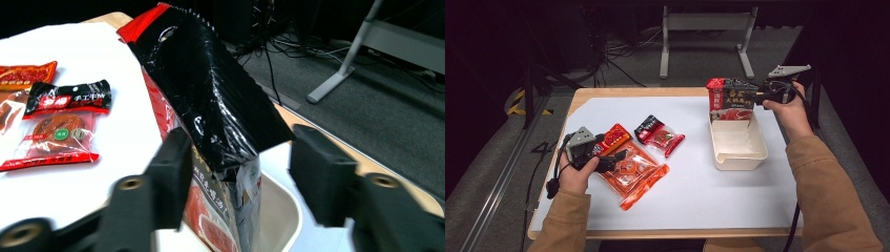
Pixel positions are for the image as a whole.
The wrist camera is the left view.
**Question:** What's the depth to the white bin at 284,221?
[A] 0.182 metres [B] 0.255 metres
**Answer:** [A]

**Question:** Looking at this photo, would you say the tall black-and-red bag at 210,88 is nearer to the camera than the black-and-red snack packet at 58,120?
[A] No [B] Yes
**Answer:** [B]

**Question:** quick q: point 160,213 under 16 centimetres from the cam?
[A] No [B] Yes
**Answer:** [B]

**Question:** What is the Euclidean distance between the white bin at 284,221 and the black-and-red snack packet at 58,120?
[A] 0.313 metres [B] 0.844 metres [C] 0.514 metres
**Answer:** [A]

